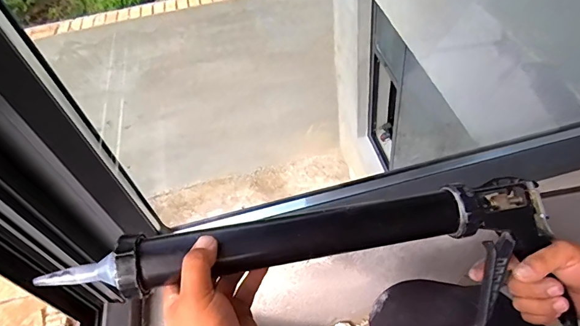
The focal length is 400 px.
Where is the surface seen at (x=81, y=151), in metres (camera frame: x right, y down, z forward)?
(-0.238, -0.013, 0.473)

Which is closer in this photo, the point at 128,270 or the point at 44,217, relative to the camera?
the point at 128,270

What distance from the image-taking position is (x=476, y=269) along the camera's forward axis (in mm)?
468

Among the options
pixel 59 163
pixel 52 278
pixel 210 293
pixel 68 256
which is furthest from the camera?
pixel 68 256

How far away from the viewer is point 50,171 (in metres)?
0.45

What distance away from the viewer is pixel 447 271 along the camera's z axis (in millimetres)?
890

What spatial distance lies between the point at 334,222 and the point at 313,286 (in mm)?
355

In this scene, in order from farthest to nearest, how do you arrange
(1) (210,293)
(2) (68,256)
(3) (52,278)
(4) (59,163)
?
(2) (68,256)
(4) (59,163)
(3) (52,278)
(1) (210,293)

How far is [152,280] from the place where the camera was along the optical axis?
0.40 m

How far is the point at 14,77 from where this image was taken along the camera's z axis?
1.264ft

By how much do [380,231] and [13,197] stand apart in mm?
388

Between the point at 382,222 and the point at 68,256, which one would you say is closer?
the point at 382,222

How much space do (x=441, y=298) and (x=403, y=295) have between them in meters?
0.06

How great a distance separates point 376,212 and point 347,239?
44 millimetres

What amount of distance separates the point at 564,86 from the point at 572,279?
1178 millimetres

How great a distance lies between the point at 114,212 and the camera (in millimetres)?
541

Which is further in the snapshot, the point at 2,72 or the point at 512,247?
the point at 512,247

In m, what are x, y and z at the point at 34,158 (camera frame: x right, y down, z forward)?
(-0.268, -0.005, 0.436)

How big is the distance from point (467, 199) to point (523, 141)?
368mm

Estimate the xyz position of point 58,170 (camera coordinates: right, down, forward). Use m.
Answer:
(-0.254, 0.008, 0.457)

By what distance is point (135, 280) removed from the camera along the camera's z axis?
1.287 ft

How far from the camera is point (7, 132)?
1.331 feet

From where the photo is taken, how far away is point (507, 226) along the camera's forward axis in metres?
0.46
